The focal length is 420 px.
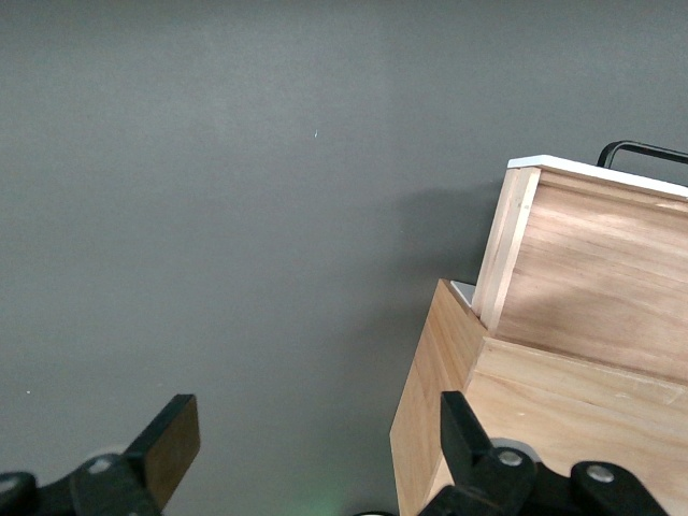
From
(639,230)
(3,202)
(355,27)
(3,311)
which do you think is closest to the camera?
(639,230)

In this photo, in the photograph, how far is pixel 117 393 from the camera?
0.629 meters

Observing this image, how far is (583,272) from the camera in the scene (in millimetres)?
445

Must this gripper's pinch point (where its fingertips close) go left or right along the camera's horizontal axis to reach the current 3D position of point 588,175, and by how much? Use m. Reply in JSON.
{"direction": "right", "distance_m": 0.220}

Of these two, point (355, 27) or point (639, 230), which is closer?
point (639, 230)

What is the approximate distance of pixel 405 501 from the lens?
1.558ft

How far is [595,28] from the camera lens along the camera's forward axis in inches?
19.52

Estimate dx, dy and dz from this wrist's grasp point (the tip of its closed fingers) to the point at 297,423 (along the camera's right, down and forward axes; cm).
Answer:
(-6.6, 18.3, 47.0)

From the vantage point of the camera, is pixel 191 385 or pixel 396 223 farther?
pixel 191 385

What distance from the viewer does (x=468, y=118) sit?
1.718 ft

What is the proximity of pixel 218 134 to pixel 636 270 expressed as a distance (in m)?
0.514

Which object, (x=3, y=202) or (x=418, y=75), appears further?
(x=3, y=202)

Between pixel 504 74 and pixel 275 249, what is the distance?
367mm

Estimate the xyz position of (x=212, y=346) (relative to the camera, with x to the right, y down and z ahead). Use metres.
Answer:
(-0.197, 0.123, 0.606)

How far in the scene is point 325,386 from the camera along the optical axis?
619 mm

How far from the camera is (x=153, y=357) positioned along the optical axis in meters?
0.613

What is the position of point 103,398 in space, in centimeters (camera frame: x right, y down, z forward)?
(-37.2, 20.7, 63.1)

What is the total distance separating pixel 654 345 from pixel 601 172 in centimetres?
23.1

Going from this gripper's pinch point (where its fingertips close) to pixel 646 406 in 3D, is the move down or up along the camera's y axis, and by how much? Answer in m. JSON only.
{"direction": "down", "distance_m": 0.070}

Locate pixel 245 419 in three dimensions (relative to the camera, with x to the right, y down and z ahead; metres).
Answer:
(-0.156, 0.241, 0.635)

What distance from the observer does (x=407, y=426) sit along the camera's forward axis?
0.545 meters

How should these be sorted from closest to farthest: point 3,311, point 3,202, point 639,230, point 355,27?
point 639,230 < point 355,27 < point 3,202 < point 3,311

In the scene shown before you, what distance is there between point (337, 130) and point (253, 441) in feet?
1.571

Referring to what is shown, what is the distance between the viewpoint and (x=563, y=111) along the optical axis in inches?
20.45

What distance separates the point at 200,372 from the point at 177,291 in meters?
0.128

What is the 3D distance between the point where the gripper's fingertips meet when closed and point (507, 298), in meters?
0.344

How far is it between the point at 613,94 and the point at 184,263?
1.965ft
